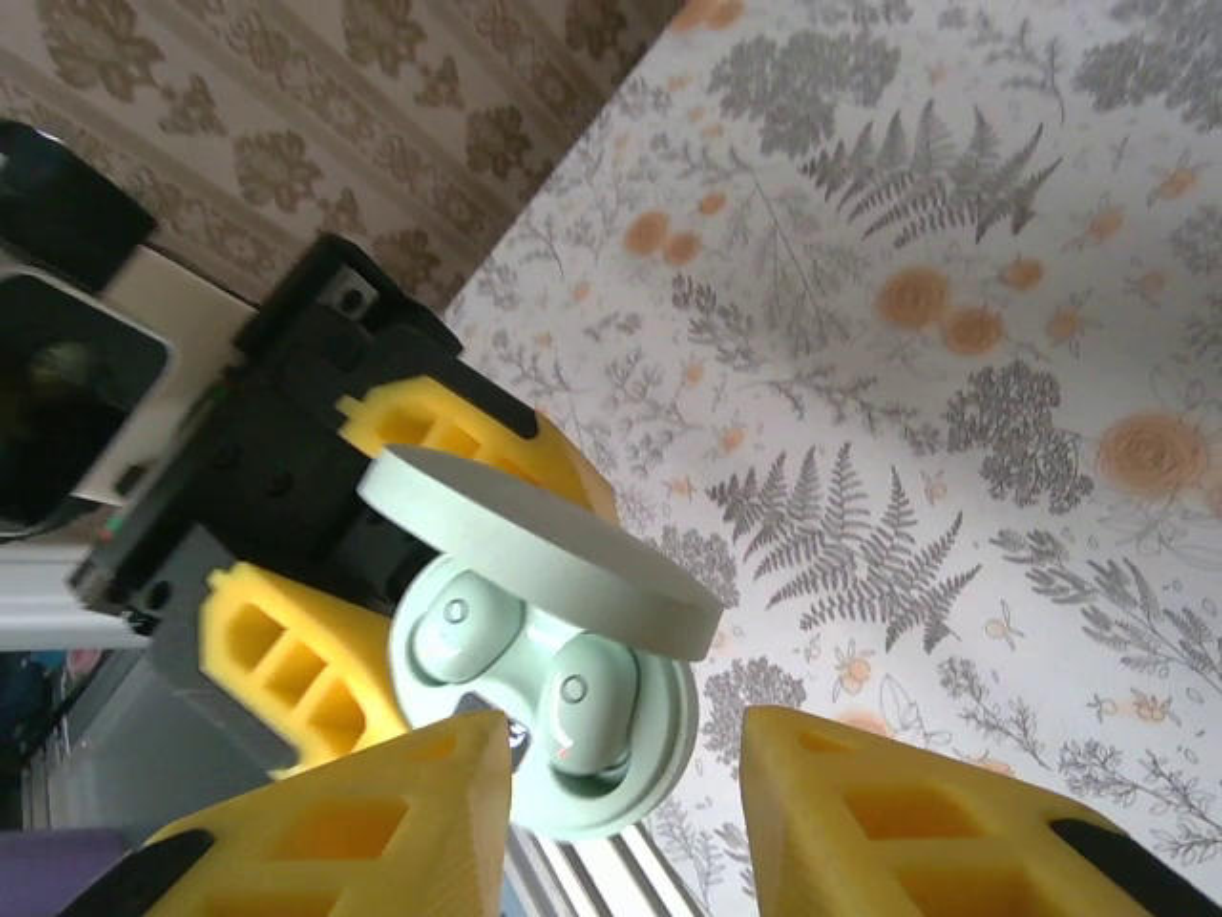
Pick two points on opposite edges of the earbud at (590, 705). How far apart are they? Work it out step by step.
Real size ≈ 1.5 cm
Opposite edges: (542, 698), (632, 712)
Apparent size = √((632 - 542)² + (712 - 698)²) = 91 px
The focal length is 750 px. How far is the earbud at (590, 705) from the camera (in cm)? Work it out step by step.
Depth = focal length · real size / apparent size = 750 · 1.5 / 91 = 12.4 cm
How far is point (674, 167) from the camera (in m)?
0.572
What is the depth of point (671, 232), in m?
0.551
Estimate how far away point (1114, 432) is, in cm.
34.6
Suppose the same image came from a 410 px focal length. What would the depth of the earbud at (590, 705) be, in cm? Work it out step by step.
Depth = focal length · real size / apparent size = 410 · 1.5 / 91 = 6.8 cm
